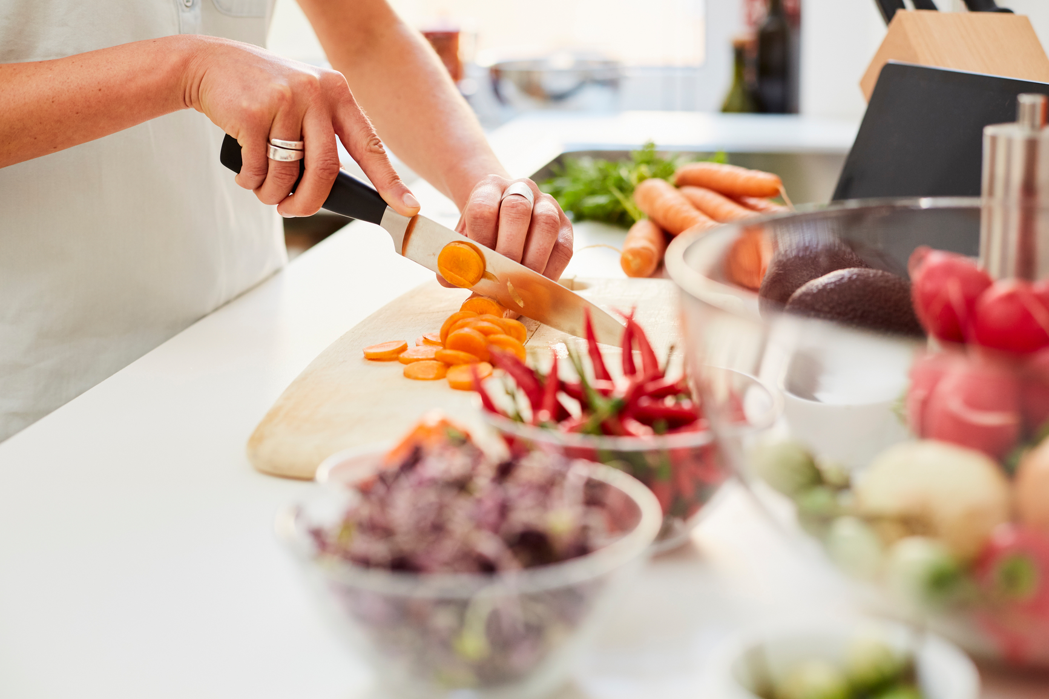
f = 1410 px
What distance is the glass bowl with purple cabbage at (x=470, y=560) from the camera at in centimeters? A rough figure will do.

About 55 cm

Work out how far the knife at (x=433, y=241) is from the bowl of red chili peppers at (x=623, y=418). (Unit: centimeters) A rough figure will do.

About 41 cm

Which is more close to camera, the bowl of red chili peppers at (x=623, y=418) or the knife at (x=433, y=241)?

The bowl of red chili peppers

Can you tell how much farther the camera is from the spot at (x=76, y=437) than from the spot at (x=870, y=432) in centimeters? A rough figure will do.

About 24 cm

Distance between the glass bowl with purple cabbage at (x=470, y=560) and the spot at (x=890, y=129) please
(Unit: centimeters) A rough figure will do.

About 72 cm

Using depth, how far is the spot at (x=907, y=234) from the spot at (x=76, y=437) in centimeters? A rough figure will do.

About 50 cm

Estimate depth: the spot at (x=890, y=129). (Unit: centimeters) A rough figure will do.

About 114 cm

